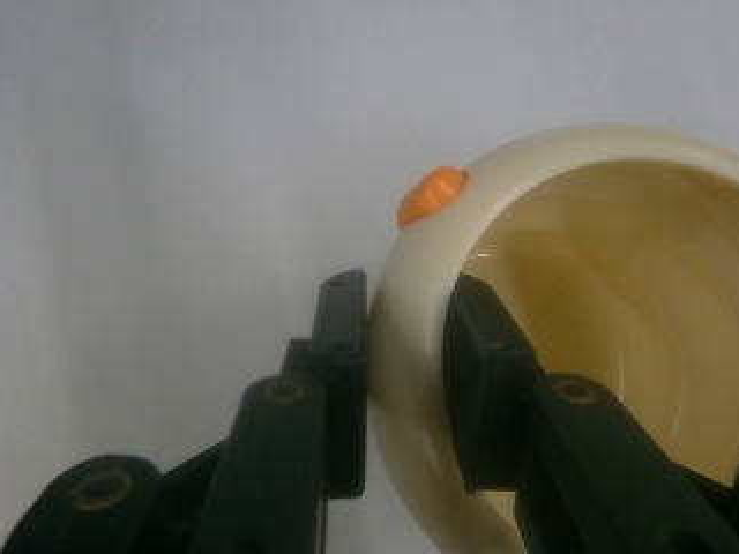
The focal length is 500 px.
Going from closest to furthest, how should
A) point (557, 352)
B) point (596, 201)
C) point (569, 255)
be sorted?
point (596, 201), point (569, 255), point (557, 352)

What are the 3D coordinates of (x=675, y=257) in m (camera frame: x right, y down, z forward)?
(0.067, -0.004, 0.111)

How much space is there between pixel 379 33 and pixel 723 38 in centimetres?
15.4

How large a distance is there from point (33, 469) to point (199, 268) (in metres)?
0.093

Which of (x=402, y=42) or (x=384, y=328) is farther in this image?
(x=402, y=42)

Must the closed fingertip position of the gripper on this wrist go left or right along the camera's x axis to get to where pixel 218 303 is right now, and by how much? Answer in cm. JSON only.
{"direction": "left", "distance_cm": 6.5}

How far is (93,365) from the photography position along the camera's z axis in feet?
0.610

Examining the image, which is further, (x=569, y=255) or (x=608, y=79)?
(x=608, y=79)

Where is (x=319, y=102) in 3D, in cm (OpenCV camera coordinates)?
(-2.1, -7.4, 21.1)

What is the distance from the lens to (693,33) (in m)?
0.226

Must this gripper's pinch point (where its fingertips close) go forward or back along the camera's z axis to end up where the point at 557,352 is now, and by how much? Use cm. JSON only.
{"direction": "forward", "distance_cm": 5.4}

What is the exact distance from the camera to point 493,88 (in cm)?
21.6

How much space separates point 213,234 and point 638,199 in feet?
0.494

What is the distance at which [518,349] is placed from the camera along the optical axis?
0.069m

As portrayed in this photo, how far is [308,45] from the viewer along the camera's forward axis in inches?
8.49

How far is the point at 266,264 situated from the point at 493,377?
0.142 meters

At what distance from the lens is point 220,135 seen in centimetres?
20.6

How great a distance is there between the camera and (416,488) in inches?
3.18

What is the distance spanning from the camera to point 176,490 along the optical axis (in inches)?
2.35

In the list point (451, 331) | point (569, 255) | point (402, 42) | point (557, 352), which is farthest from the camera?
point (402, 42)

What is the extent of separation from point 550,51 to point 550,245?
125mm

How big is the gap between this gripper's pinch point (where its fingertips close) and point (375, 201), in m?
0.099

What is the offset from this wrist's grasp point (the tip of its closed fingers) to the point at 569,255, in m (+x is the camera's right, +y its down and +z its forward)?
(0.049, -0.012, 0.026)

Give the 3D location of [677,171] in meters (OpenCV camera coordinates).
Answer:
(0.056, -0.019, 0.092)

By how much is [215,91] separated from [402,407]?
0.583ft

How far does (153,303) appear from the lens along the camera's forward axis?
191 mm
